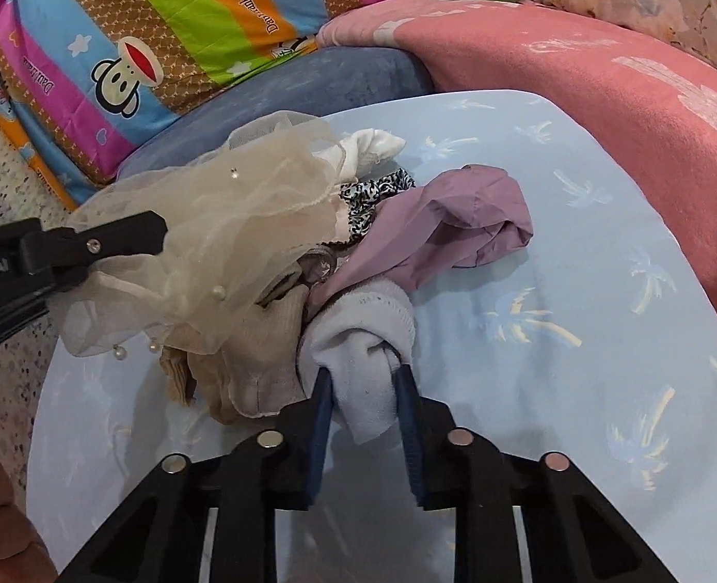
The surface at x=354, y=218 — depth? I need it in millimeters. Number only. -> 172
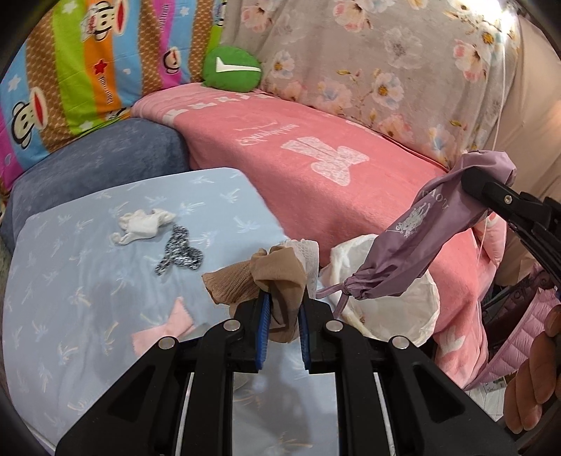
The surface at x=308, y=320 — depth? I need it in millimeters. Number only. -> 83
